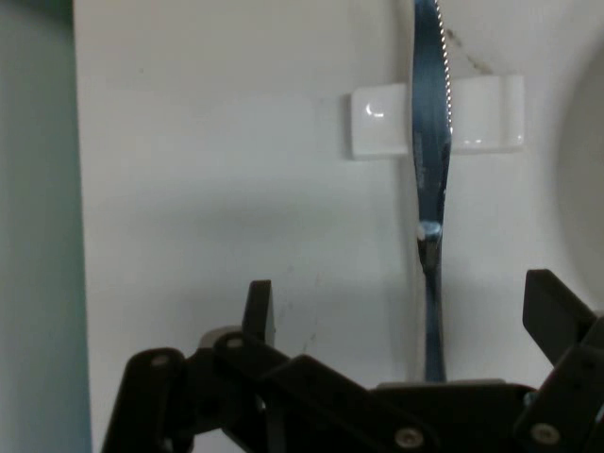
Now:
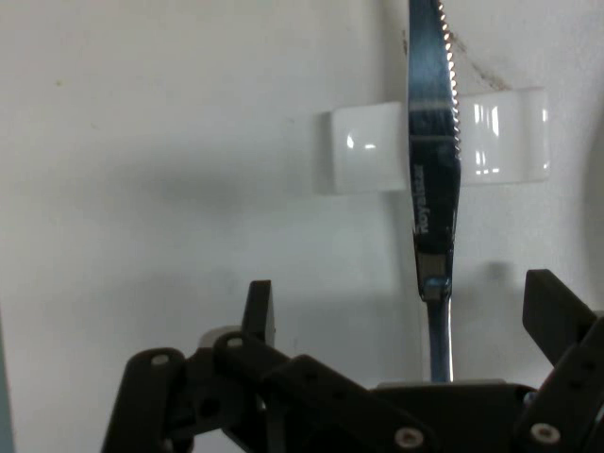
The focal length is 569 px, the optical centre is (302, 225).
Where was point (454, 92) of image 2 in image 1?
[447, 76]
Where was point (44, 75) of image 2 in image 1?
[130, 64]
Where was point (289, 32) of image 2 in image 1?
[321, 30]
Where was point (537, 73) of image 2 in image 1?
[519, 63]
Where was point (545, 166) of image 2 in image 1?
[519, 137]
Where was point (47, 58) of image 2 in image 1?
[132, 51]
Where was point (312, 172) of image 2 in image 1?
[336, 142]
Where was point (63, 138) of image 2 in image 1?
[142, 113]
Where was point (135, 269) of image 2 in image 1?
[194, 218]
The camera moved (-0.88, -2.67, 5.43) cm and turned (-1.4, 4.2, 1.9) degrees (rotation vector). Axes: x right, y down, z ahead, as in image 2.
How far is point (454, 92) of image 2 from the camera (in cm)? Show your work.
Same point in image 1: (447, 76)
Lens distortion: small
With the camera's turn undone = (447, 76) rotated by (1.4, -4.2, -1.9) degrees = (399, 59)
Parallax in x = 399 − 454 = -55 px
Pixels from centre = 399 − 302 = 97 px
Depth = (focal length × move right − pixels from centre × move ahead) / parallax = (569 × (-0.88) − 97 × 5.43) / (-55) = (-500.72 − 526.71) / (-55) = -1027.43 / (-55) = 18.7 cm
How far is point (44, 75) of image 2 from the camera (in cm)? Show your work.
Same point in image 1: (130, 64)
Lens distortion: small
With the camera's turn undone = (130, 64) rotated by (1.4, -4.2, -1.9) degrees = (76, 51)
Parallax in x = 76 − 44 = 32 px
Pixels from centre = 76 − 302 = -226 px
Depth = (focal length × move right − pixels from centre × move ahead) / parallax = (569 × (-0.88) − (-226) × 5.43) / 32 = (-500.72 − (-1227.18)) / 32 = 726.46 / 32 = 22.7 cm
